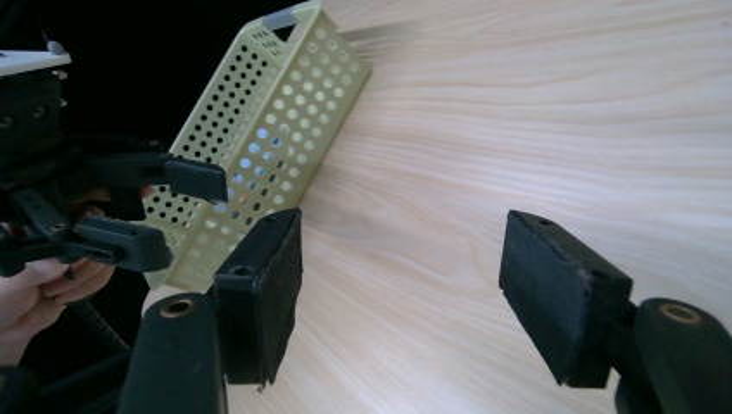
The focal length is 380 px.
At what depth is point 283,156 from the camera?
0.35 metres

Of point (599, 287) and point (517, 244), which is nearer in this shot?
point (599, 287)

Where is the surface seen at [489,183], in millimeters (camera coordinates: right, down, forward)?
(78, -14, 235)

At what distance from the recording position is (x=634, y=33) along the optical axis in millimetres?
210

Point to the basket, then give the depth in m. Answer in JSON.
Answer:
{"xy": [285, 104], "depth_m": 0.337}

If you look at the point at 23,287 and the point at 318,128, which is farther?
the point at 318,128

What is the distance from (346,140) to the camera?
36.6cm

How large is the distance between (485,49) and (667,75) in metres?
0.13

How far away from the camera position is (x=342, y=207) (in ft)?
1.07

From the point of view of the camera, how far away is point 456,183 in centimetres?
25.3

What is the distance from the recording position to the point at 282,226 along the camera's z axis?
3.44 inches

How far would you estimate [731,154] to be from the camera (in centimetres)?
16.0

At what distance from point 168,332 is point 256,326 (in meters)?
0.01

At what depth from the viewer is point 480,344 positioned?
0.650 ft

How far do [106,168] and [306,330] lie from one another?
178 mm

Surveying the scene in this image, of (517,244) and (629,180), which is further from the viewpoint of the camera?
(629,180)

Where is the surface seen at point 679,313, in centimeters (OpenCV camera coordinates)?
(5.3, 1.8, 6.3)

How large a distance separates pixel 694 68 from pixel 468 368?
7.38 inches
